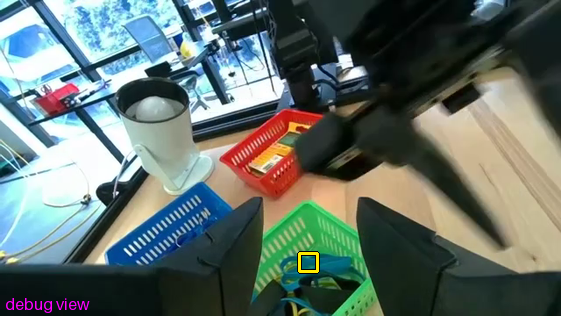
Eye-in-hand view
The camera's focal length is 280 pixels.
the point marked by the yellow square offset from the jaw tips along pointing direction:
14.5 centimeters
